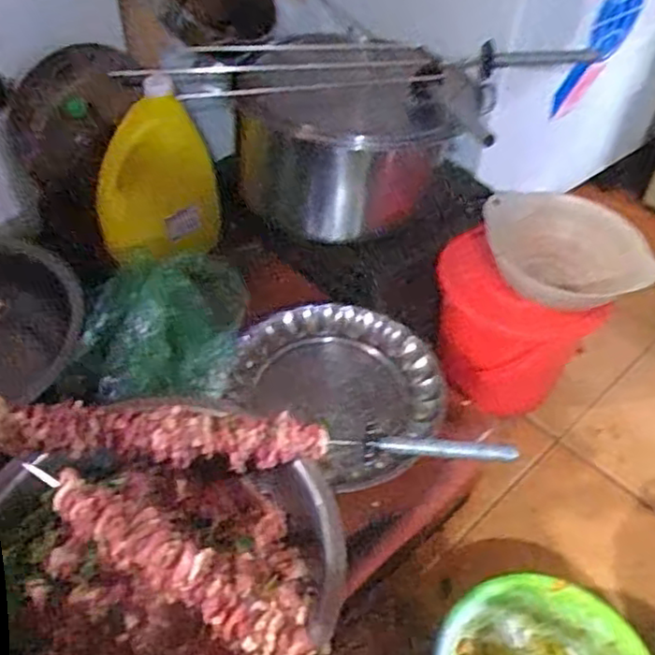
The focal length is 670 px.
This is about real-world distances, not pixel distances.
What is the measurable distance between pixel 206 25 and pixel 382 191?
403mm

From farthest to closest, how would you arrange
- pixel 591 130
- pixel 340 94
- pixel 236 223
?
pixel 591 130, pixel 236 223, pixel 340 94

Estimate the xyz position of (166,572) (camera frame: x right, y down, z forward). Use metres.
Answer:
(-0.132, 0.200, 0.550)

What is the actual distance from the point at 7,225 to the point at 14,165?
0.321ft

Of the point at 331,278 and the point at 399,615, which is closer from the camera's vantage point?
the point at 399,615

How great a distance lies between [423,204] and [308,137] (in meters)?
0.250

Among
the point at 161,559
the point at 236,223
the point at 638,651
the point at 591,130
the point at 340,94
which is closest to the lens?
the point at 161,559

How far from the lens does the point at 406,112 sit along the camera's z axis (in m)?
1.044

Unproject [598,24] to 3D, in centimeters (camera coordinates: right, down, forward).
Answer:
(47.2, -52.7, 117.0)

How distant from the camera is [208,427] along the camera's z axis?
0.756 m

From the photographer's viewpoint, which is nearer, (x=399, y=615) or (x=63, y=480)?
(x=63, y=480)

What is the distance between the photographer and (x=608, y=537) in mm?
1027

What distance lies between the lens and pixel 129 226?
1.042m

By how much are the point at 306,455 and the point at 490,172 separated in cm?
98.9

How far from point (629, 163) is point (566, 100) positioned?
346mm

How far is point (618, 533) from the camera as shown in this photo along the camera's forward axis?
40.61 inches

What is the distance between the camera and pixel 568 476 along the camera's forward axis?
40.79 inches

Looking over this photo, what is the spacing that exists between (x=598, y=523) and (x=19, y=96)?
3.567 ft

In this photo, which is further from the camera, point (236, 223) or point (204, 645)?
point (236, 223)

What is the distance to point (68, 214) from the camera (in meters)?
1.077

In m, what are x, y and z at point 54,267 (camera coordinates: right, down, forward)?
(-0.441, -0.098, 1.086)

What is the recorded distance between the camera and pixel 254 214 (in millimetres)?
1149

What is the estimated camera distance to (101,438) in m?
0.740
